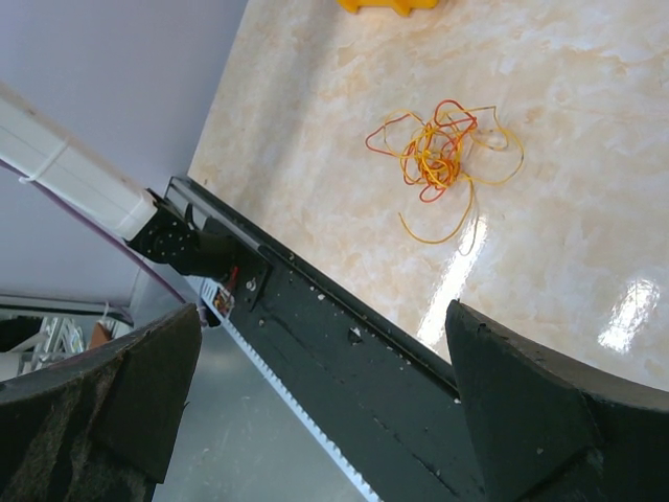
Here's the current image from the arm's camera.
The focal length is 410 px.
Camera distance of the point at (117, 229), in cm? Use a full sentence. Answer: Along the camera's viewing axis, the point at (117, 229) is 45.3 cm out.
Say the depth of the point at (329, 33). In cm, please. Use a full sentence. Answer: The point at (329, 33) sits 52.5 cm from the camera.
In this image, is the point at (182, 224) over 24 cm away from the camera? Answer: Yes
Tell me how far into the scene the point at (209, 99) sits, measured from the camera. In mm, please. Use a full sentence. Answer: In this image, the depth of the point at (209, 99) is roughly 791 mm.
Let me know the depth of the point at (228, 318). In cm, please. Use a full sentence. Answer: Looking through the camera, the point at (228, 318) is about 57.0 cm away.
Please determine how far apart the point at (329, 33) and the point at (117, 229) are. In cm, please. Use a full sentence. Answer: As the crow flies, the point at (329, 33) to the point at (117, 229) is 35.6 cm.
